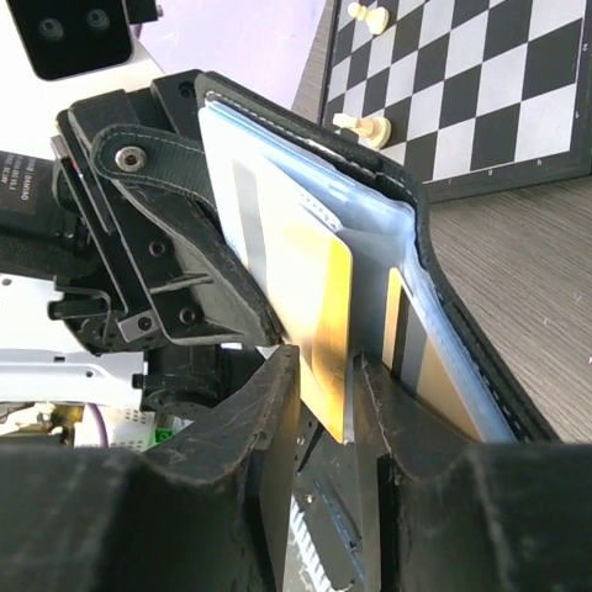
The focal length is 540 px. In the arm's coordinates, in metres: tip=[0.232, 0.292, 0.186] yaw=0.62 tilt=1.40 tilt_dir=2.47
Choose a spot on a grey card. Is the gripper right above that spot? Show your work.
Grey card: at (236, 210)
Going straight down, the gripper lands at: (325, 358)
Gap right in the picture ≈ -0.002 m
Gap up in the picture ≈ 0.040 m
Picture right, in the arm's axes = (cos(yaw), sin(yaw)) = (cos(0.62), sin(0.62)) = (0.814, 0.581)
Picture up, in the arm's axes = (-sin(yaw), cos(yaw)) = (-0.581, 0.814)
Move = gap right × picture right + gap up × picture up = -0.002 × (0.814, 0.581) + 0.040 × (-0.581, 0.814) = (-0.025, 0.031) m
Target = tip + move = (0.232, 0.292) + (-0.025, 0.031) = (0.207, 0.323) m
Distance to move = √((-0.025)² + 0.031²) = 0.040 m
Lined up (within 0.02 m)? 0.040 ≥ 0.02, so no
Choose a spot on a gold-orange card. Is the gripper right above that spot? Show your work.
Gold-orange card: at (322, 308)
Going straight down, the gripper lands at: (325, 358)
Gap right in the picture ≈ 0.015 m
Gap up in the picture ≈ 0.009 m
Picture right, in the arm's axes = (cos(yaw), sin(yaw)) = (cos(0.62), sin(0.62)) = (0.814, 0.581)
Picture up, in the arm's axes = (-sin(yaw), cos(yaw)) = (-0.581, 0.814)
Move = gap right × picture right + gap up × picture up = 0.015 × (0.814, 0.581) + 0.009 × (-0.581, 0.814) = (0.007, 0.016) m
Target = tip + move = (0.232, 0.292) + (0.007, 0.016) = (0.239, 0.308) m
Distance to move = √(0.007² + 0.016²) = 0.017 m
Lined up (within 0.02 m)? 0.017 < 0.02, so yes
